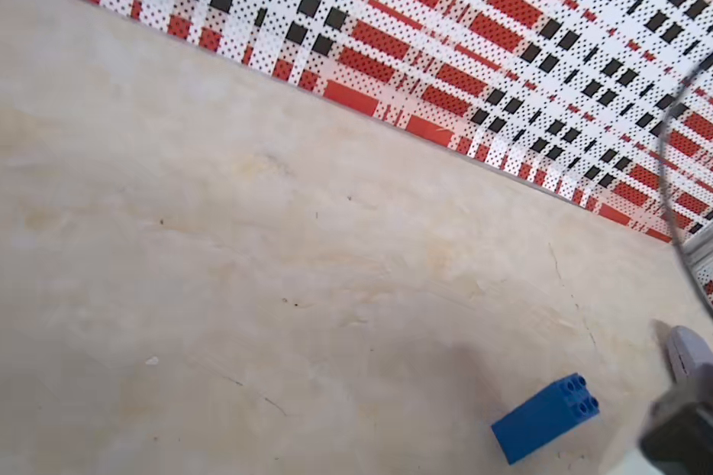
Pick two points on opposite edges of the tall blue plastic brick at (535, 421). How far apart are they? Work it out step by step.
Physical size: about 8.1 cm
Endpoints: (499, 443), (587, 391)
Size in pixels = sqrt((587 - 499)^2 + (443 - 391)^2) = 102 px
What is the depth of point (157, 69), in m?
0.457
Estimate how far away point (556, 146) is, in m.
0.740
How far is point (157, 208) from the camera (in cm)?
37.1
